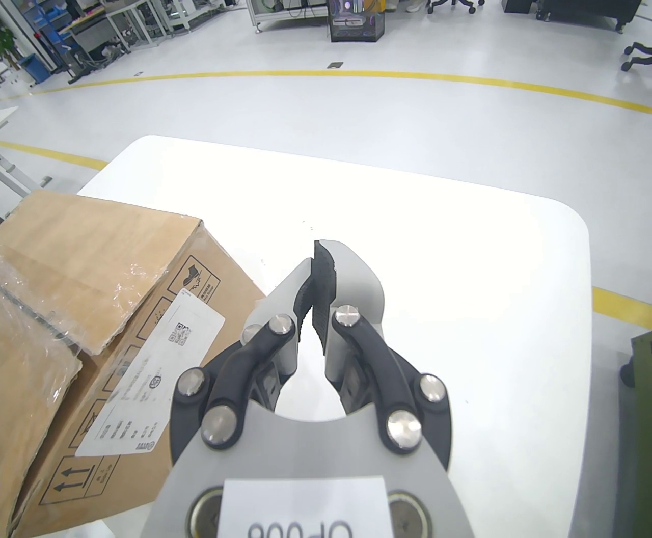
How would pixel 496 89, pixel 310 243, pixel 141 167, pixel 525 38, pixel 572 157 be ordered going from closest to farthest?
pixel 310 243
pixel 141 167
pixel 572 157
pixel 496 89
pixel 525 38

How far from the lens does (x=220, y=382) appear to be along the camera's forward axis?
6.7 centimetres

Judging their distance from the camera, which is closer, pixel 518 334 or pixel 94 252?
pixel 94 252

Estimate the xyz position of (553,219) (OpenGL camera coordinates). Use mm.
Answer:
(320, 53, -308)

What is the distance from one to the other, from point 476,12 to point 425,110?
80.83 inches

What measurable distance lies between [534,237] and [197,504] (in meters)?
0.409

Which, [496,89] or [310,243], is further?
[496,89]

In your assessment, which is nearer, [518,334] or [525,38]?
[518,334]

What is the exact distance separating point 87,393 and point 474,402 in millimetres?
315

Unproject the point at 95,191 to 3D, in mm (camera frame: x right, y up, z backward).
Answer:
(-538, 165, -569)

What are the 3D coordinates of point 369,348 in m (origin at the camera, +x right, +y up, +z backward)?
(0.016, -0.028, -0.077)

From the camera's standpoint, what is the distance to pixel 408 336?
27.6cm

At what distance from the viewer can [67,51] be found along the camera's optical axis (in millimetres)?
3368

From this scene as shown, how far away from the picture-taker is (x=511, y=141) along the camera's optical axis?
1210 millimetres

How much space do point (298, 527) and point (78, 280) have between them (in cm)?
24.2

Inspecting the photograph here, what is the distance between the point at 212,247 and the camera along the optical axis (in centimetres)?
21.5

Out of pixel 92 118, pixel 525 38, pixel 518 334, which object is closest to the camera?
pixel 518 334

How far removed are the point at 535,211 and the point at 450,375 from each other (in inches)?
10.24

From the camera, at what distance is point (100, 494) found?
148 millimetres

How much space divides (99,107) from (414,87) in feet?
10.956

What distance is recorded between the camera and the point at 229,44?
2818 mm

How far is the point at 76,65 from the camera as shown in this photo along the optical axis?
3.479 meters

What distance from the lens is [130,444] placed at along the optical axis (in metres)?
0.169
